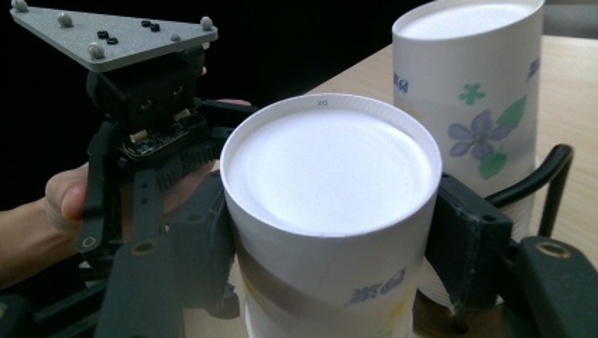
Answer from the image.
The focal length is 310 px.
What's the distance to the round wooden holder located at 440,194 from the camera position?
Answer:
Not in frame
